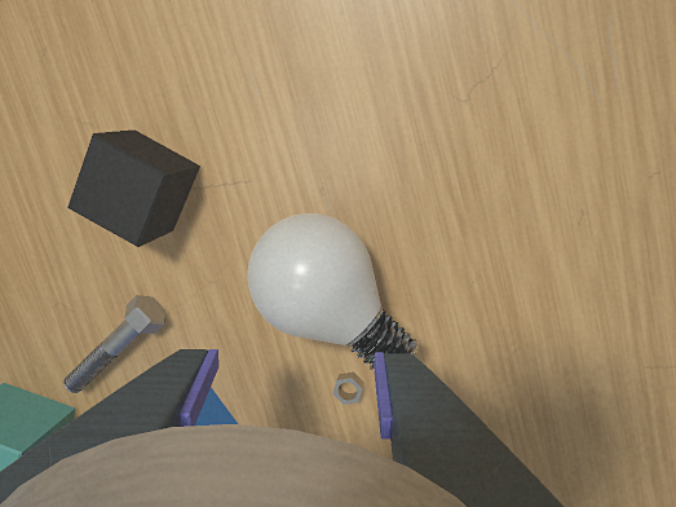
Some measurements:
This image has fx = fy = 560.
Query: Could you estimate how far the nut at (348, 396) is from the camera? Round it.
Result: Somewhere near 20 cm.
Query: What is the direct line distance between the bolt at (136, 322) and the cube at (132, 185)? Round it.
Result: Looks like 5 cm.
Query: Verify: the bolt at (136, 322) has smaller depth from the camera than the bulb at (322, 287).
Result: No
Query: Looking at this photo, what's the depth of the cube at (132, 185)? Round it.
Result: Depth: 17 cm.
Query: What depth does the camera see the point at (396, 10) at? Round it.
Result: The point at (396, 10) sits about 17 cm away.
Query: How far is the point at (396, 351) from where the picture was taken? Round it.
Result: Close to 17 cm.
